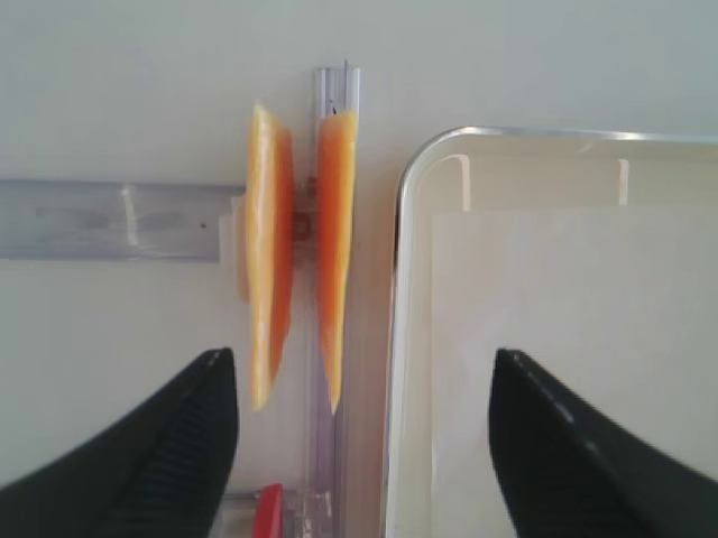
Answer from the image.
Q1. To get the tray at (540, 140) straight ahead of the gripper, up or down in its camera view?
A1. up

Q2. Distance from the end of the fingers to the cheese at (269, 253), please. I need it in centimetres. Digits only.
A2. 4.8

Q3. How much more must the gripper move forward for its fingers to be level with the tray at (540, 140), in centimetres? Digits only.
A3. 12.7

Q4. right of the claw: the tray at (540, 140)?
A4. yes

